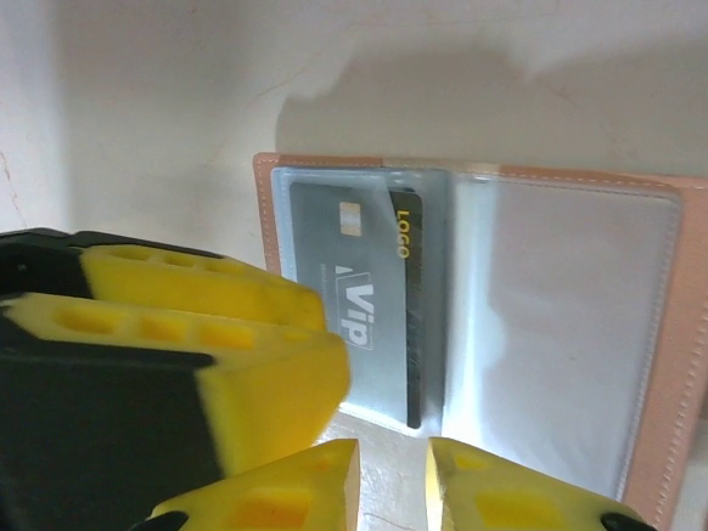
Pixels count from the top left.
Does the dark card at pixel (352, 304) lie within 0.27 in of the gripper's aim line? True or false? Answer: False.
Keeping the open card holder at pixel (571, 329) where it is, which way must the dark card at pixel (352, 304) be moved to reach it, right or left? Answer: Right.
